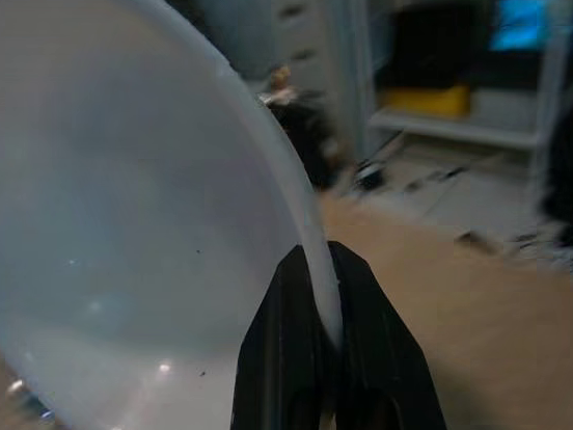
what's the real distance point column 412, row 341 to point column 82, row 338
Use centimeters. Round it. 14 centimeters
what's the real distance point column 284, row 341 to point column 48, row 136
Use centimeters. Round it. 11 centimeters
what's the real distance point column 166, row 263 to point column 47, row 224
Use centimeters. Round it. 5 centimeters
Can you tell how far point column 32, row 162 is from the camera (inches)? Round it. 6 inches
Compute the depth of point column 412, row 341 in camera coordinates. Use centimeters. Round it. 7 centimeters
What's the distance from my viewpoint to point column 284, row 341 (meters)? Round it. 0.07 meters
